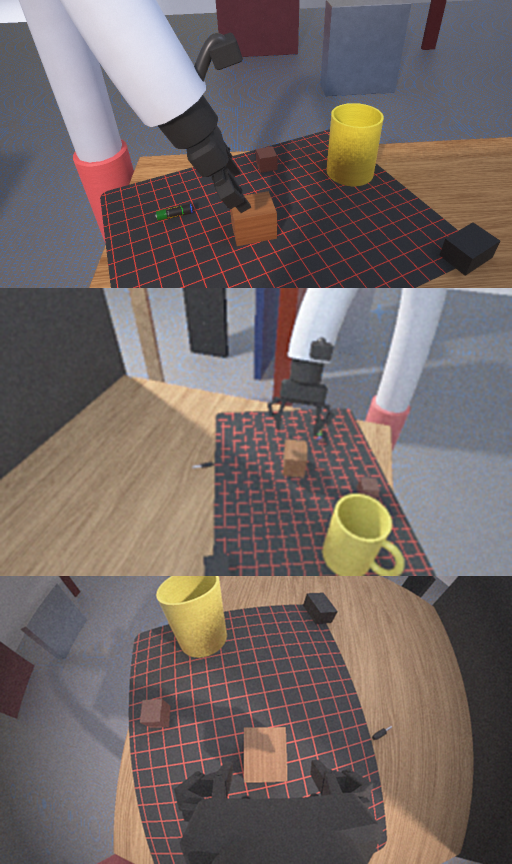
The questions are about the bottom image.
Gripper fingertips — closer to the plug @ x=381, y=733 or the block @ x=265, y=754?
the block
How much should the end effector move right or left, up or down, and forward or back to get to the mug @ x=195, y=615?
left 8.0 cm, up 14.6 cm, forward 5.6 cm
